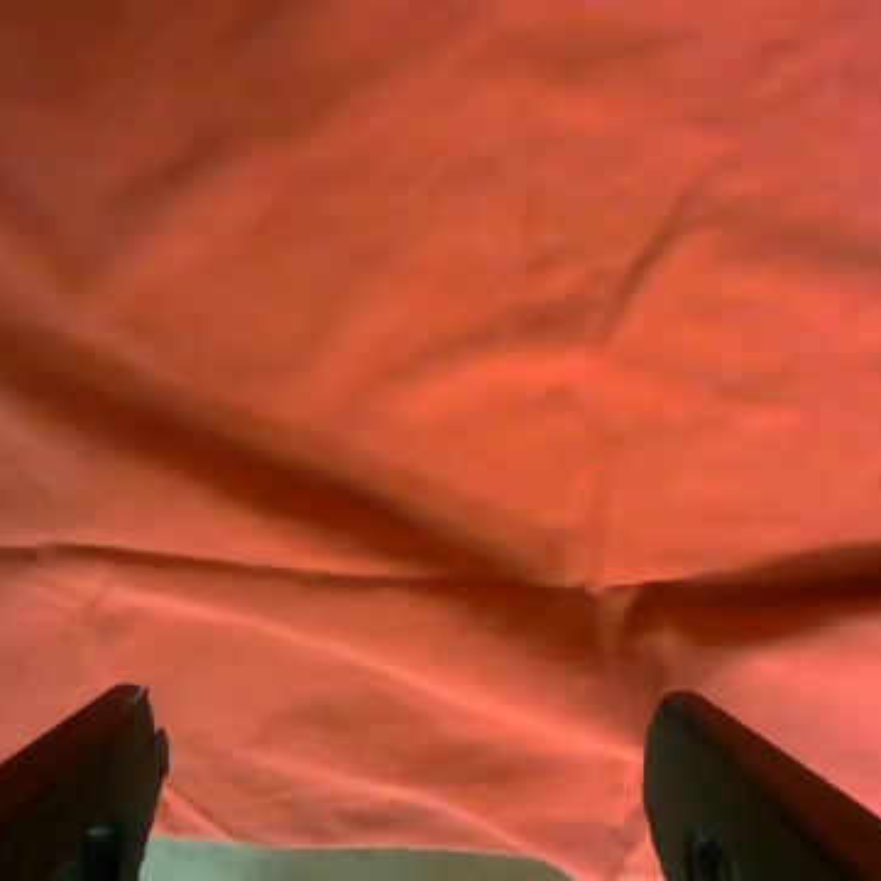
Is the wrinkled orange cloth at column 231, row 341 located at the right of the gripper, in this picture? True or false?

False.

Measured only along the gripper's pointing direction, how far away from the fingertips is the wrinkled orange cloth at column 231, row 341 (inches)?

5.4 inches.

